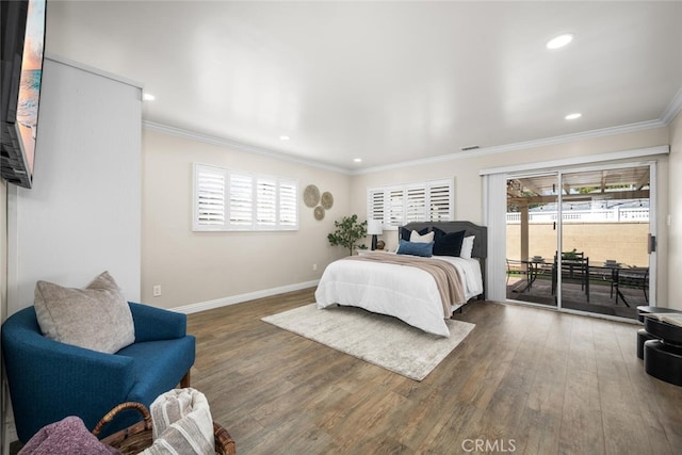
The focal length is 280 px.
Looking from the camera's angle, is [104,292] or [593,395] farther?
[593,395]

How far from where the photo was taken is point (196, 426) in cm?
86

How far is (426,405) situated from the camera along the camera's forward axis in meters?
1.92

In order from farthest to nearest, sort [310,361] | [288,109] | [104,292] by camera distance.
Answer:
1. [288,109]
2. [310,361]
3. [104,292]

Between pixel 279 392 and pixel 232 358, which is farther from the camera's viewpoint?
pixel 232 358

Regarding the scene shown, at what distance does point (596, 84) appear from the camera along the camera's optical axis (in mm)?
2562

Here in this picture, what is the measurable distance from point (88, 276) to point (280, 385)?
1573mm

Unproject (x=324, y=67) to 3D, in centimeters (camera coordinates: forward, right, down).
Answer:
(234, -14, -134)

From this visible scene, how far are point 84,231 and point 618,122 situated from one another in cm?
560

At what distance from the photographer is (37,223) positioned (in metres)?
1.76

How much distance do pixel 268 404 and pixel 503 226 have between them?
428cm

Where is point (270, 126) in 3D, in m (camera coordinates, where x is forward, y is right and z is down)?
(3.68, -0.93, -1.33)

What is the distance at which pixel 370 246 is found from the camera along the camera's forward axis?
6.26 m

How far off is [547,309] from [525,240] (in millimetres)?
1120

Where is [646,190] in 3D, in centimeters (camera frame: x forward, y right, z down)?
(362, 396, -48)

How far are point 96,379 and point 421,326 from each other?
2.70 meters

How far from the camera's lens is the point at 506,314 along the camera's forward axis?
3900mm

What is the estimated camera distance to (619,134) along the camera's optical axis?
3.68 m

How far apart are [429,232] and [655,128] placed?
3.03 metres

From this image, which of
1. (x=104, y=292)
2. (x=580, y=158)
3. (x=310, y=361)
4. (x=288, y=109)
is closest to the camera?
(x=104, y=292)

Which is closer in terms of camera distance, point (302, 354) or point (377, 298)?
point (302, 354)

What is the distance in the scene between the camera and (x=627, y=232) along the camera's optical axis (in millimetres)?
3830

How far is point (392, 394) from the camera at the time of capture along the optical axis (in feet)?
6.68
